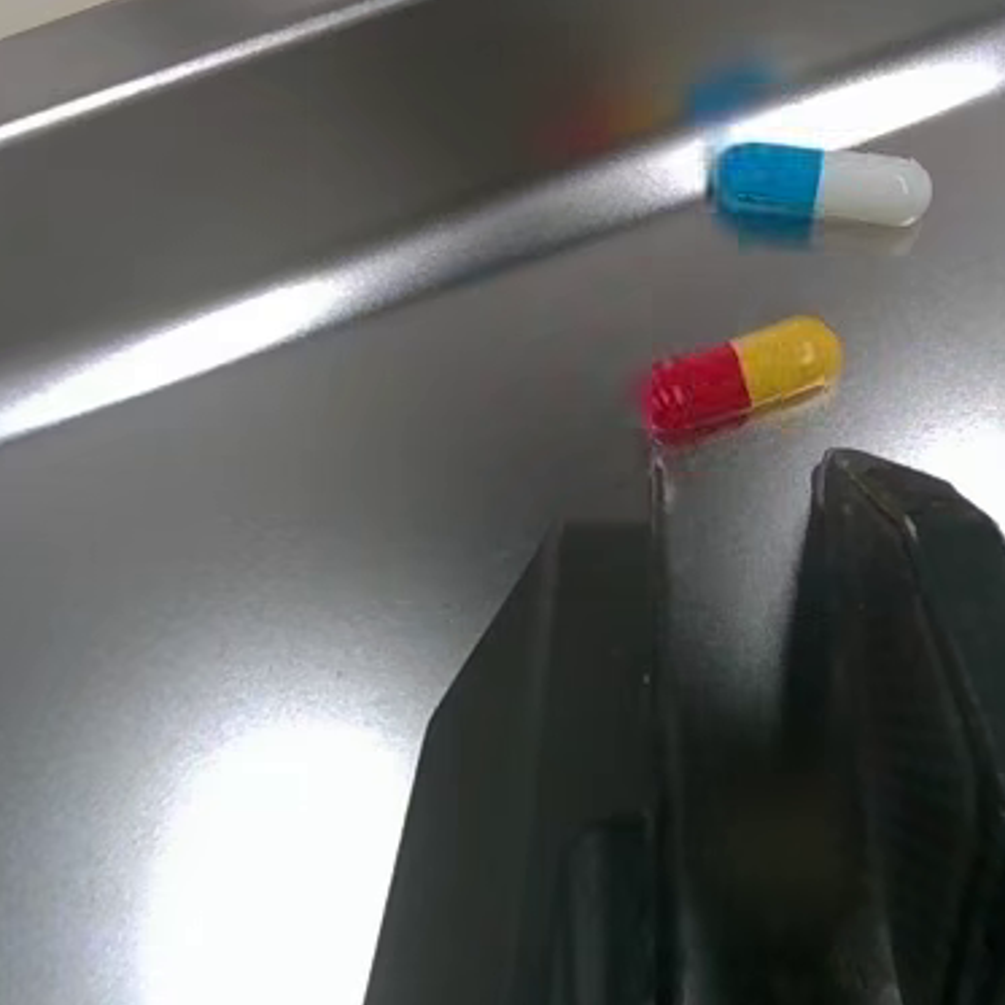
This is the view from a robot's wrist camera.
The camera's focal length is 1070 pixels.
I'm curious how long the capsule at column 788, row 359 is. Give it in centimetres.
2.1 centimeters
